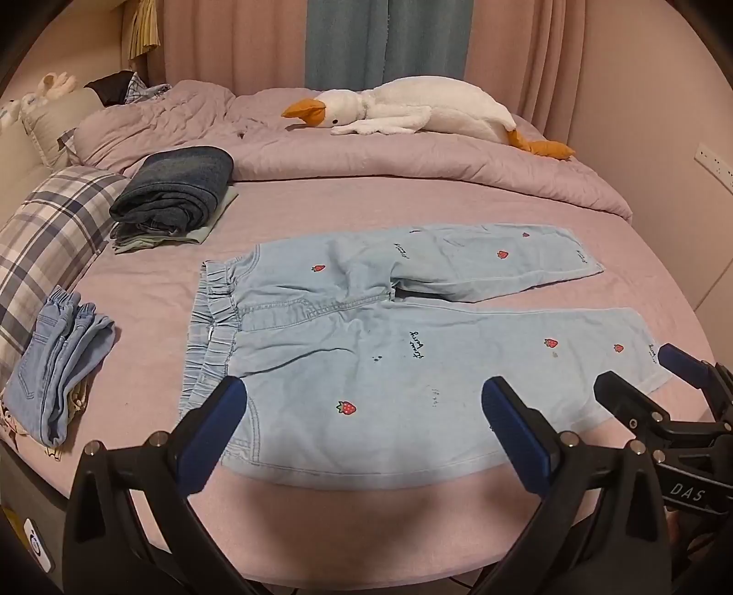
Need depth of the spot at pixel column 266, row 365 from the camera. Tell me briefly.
The spot at pixel column 266, row 365 appears at a camera distance of 25.0 centimetres.
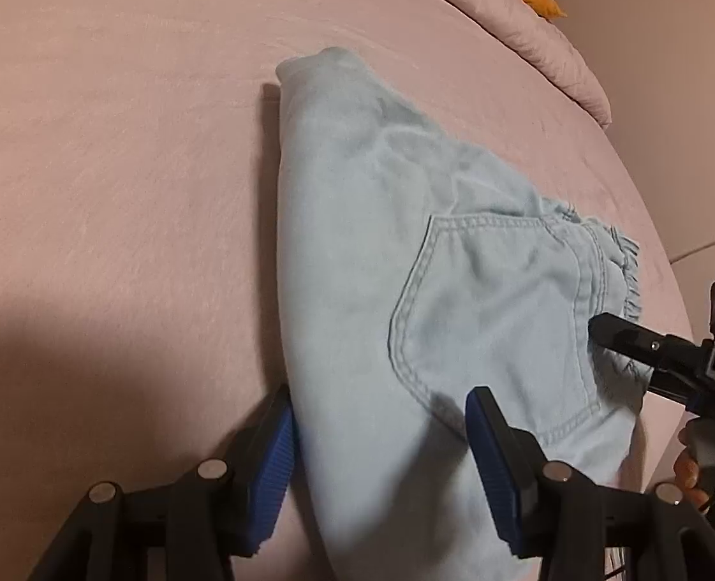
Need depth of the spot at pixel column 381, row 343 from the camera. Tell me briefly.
The spot at pixel column 381, row 343 appears at a camera distance of 11.2 centimetres.
